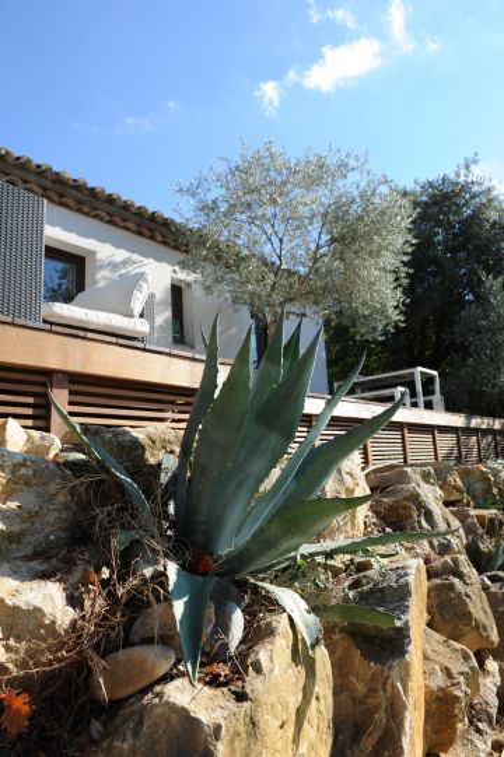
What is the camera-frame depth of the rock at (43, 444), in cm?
244.1
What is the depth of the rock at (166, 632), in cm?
166.0
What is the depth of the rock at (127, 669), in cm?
154.4
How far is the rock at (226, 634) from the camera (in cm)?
169.1
